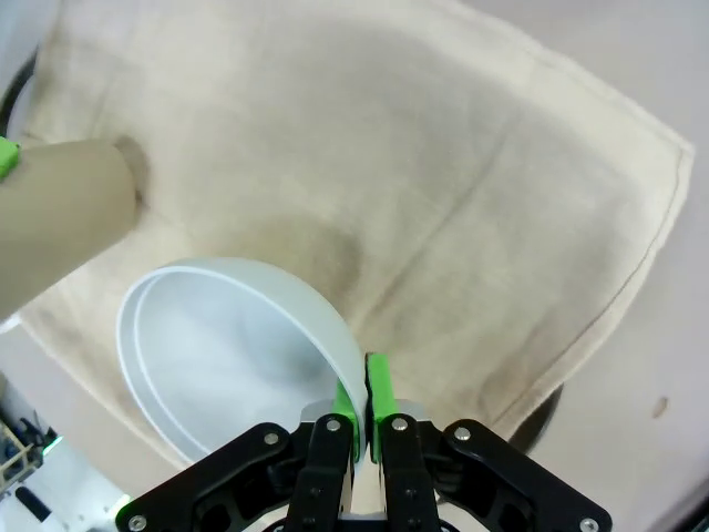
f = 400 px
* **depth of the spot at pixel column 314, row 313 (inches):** 4.9
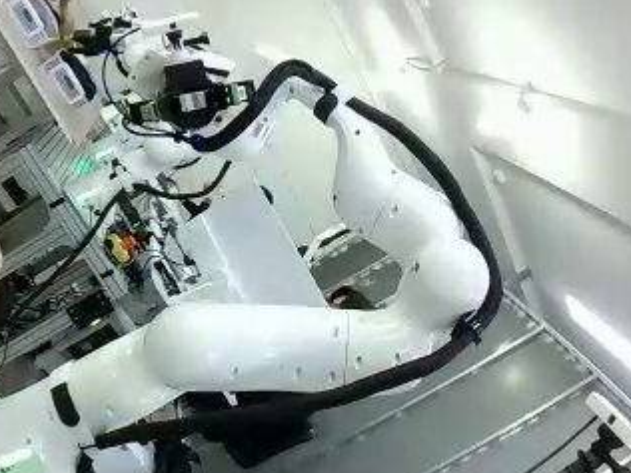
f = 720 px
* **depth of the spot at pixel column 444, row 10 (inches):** 147.7
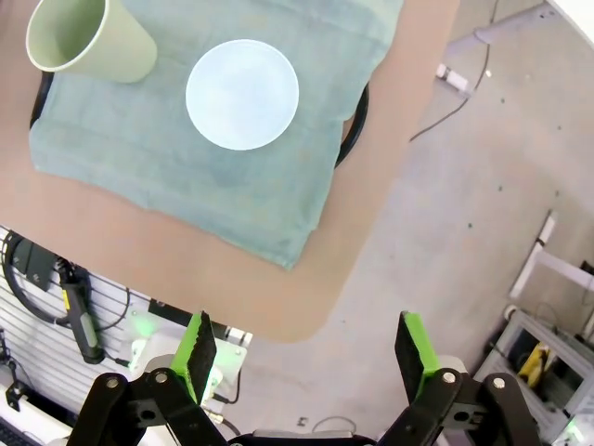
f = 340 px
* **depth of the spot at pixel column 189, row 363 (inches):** 4.2
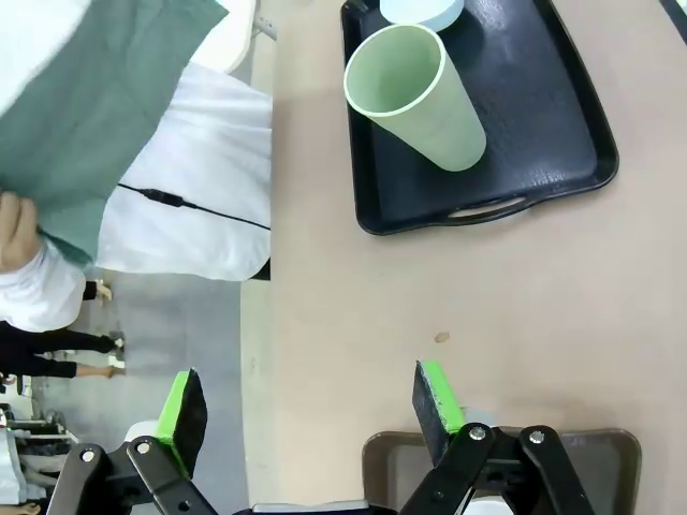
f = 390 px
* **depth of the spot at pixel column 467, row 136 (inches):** 13.1
